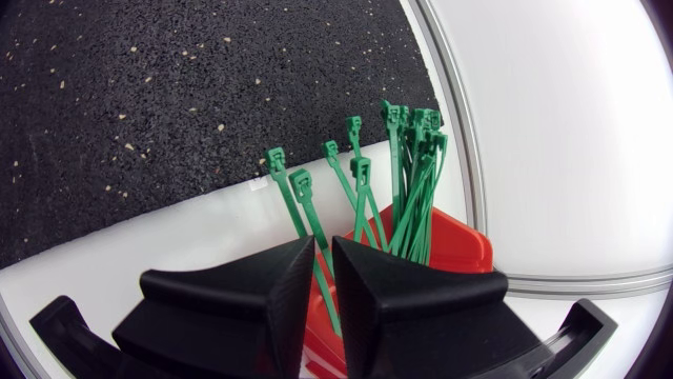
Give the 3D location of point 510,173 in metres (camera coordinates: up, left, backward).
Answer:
(0.009, -0.370, -0.378)

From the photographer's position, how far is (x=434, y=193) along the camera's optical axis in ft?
1.109

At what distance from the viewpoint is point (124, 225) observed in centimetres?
10.7

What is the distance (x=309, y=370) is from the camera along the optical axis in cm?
17.9

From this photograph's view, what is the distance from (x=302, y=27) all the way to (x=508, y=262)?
0.591 metres

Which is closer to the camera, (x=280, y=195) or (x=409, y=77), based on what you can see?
(x=280, y=195)

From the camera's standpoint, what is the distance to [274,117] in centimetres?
17.3

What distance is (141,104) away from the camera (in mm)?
112

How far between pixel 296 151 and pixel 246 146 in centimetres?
4.0

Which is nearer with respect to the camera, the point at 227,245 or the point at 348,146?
the point at 227,245

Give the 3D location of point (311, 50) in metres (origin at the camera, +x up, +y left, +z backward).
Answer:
(0.117, 0.014, -0.198)

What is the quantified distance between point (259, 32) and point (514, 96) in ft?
1.466

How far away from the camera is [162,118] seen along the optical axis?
4.81 inches

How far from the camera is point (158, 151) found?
0.395 feet

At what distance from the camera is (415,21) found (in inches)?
15.18

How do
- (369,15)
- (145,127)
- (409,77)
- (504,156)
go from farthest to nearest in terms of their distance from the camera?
(504,156) → (409,77) → (369,15) → (145,127)

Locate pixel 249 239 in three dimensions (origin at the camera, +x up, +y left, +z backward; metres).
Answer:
(-0.045, 0.056, -0.165)

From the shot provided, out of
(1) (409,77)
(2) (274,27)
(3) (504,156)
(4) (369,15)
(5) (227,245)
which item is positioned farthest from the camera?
(3) (504,156)

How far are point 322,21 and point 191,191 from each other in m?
0.201

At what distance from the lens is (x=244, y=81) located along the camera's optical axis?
0.158 meters

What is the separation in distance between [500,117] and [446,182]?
7.36 inches

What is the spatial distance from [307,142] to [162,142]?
11.0cm

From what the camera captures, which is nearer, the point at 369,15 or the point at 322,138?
the point at 322,138
